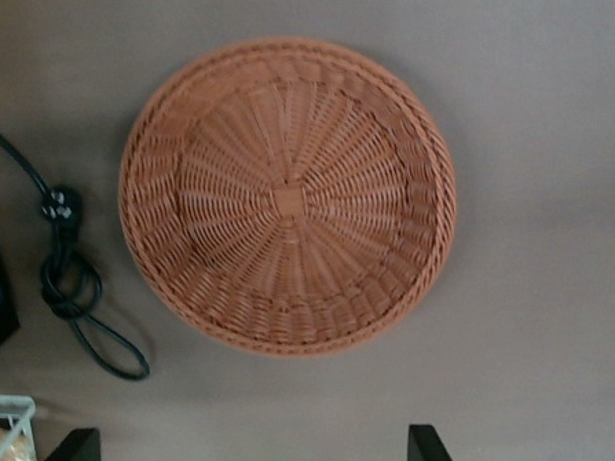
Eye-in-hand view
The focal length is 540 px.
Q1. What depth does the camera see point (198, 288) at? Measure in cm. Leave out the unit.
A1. 51.9

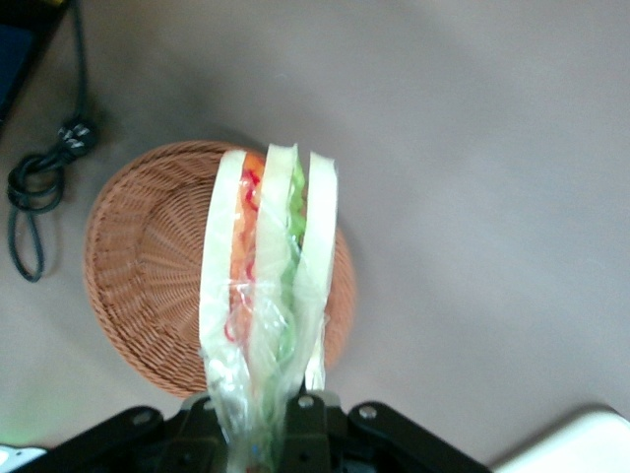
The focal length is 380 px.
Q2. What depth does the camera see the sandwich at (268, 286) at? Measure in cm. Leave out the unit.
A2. 14.1

